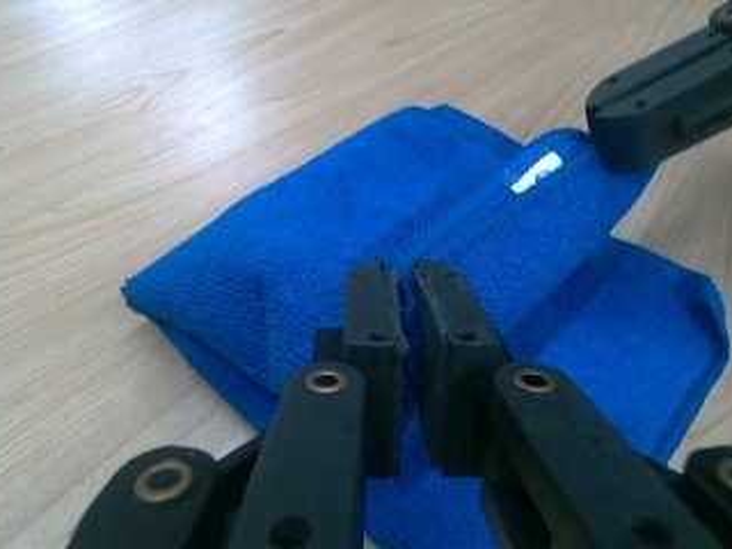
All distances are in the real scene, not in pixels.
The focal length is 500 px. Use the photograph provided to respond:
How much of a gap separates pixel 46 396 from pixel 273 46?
0.225 m

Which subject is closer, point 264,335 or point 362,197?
point 264,335

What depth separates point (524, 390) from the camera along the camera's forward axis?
6.6 centimetres

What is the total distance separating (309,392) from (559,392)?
1.30 inches

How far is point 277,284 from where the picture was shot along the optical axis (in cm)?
14.3

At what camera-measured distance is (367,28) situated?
0.313 metres

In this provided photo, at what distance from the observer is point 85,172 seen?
21.0 centimetres

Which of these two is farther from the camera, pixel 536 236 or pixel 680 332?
pixel 680 332

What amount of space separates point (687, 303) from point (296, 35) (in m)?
0.250

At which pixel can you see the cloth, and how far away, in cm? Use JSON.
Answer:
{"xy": [458, 216], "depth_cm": 14.2}

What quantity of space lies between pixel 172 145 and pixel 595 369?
0.654ft

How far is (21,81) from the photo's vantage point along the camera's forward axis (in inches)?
9.59

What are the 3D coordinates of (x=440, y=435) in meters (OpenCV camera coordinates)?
(0.011, 0.025, 0.077)

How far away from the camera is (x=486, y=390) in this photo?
0.073 m

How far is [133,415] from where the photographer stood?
0.150m

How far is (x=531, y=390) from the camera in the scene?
6.6cm

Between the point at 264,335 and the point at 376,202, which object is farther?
the point at 376,202

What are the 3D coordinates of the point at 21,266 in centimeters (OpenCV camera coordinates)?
(-12.7, -0.3, 17.7)
